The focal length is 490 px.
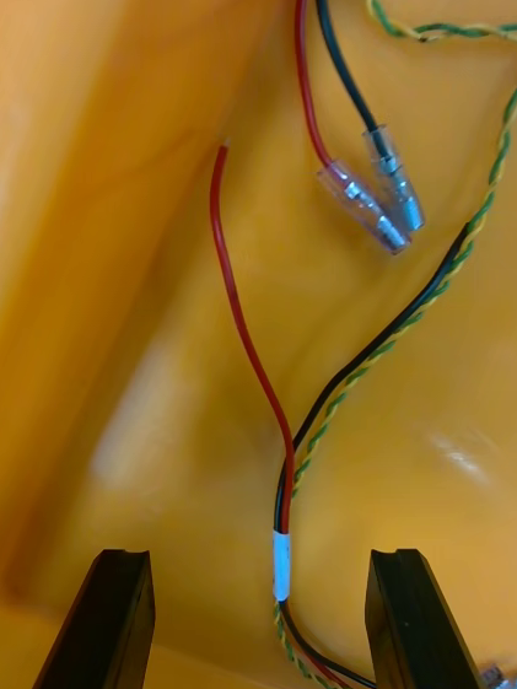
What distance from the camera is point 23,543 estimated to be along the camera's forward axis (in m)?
0.14

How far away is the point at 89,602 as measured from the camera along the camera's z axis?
8.8 centimetres

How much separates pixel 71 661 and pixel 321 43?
0.12 metres

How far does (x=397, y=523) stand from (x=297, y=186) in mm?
94

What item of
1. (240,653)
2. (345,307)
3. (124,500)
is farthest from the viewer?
(240,653)

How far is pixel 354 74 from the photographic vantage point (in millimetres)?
92

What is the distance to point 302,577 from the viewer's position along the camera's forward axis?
14.2cm

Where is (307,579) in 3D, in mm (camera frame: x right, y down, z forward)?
(14, 68, 142)

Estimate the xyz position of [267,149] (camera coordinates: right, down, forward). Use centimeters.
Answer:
(0.2, -4.0, 9.7)

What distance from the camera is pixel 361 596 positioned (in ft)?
0.47

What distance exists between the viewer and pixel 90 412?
120 millimetres

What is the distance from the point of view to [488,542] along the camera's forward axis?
0.14 meters

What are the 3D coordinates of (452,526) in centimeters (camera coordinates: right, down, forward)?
(5.4, 5.0, 13.5)

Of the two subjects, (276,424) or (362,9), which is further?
(276,424)

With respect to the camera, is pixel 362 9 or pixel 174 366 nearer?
pixel 362 9

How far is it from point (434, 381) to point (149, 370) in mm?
69

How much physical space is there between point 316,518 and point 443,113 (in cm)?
10.4

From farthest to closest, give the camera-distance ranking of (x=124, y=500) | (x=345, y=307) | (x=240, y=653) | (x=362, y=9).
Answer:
(x=240, y=653) > (x=124, y=500) > (x=345, y=307) > (x=362, y=9)

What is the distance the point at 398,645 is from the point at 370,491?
0.05 m

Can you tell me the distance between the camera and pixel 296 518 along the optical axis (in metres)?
0.13

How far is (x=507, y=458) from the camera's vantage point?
0.413 feet
